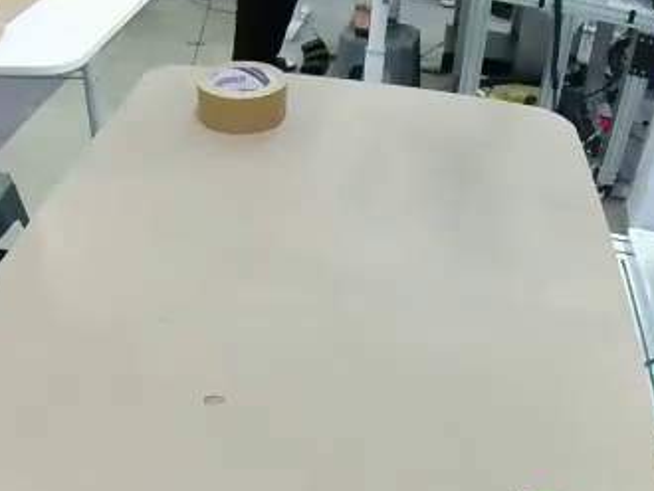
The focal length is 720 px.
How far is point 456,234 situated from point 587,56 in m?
2.091

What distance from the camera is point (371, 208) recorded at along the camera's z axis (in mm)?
738

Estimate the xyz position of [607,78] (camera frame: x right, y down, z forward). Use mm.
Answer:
(1021, -621, 2439)

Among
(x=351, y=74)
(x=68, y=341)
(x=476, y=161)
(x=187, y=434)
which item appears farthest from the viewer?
(x=351, y=74)

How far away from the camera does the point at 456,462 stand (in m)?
0.495

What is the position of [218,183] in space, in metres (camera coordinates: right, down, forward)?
(-0.114, -0.067, 0.756)

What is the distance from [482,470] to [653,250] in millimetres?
593

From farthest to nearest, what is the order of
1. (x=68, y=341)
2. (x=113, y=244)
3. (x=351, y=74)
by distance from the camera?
1. (x=351, y=74)
2. (x=113, y=244)
3. (x=68, y=341)

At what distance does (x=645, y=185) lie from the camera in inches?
83.88

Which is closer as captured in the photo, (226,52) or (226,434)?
(226,434)

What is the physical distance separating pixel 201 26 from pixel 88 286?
3.045 m

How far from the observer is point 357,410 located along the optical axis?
0.526 m

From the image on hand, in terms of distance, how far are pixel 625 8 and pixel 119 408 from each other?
201.9 cm

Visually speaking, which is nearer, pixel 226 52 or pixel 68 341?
pixel 68 341

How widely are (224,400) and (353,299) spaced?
15.9 centimetres

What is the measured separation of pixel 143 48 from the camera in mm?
3176

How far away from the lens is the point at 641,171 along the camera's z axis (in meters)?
2.190

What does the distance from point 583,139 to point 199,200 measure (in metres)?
2.050

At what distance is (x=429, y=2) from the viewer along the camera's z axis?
398.5cm

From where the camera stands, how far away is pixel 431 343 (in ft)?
1.931

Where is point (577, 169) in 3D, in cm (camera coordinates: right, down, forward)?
(30.7, -9.7, 84.3)

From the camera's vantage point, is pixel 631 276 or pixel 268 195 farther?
pixel 631 276

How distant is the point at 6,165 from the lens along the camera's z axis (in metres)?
2.393
